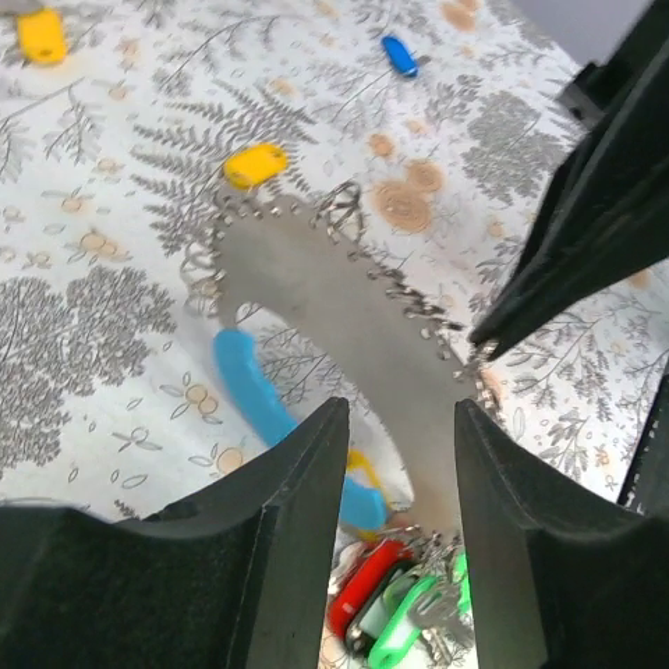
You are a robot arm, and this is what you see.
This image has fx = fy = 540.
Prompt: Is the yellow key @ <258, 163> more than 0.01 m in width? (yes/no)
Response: yes

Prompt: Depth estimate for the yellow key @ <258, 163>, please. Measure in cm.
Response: 33.3

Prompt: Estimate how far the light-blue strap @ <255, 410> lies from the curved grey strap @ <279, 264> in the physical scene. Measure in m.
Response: 0.081

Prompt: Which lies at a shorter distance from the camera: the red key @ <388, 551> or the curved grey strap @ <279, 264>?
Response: curved grey strap

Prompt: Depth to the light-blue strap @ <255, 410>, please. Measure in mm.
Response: 249

